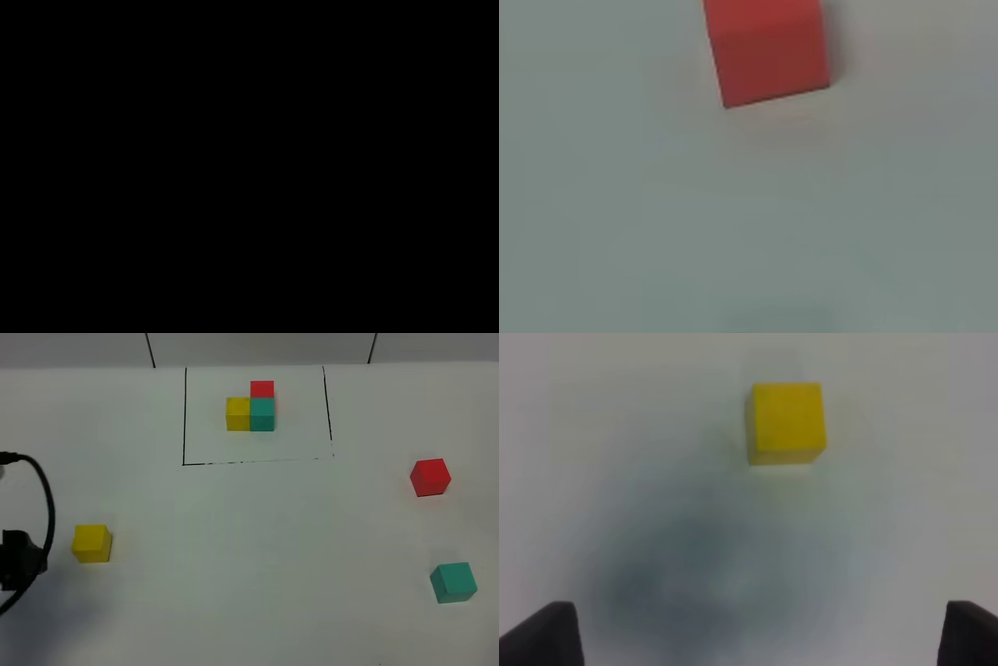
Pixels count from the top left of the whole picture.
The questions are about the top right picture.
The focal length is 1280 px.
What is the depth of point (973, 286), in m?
0.407
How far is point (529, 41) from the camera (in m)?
0.516
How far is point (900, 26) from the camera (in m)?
0.484
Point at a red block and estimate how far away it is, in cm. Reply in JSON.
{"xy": [764, 20], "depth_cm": 44.6}
